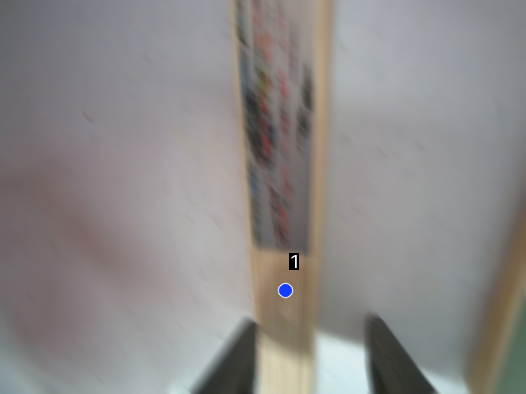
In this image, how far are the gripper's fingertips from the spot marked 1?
1.4 centimetres.

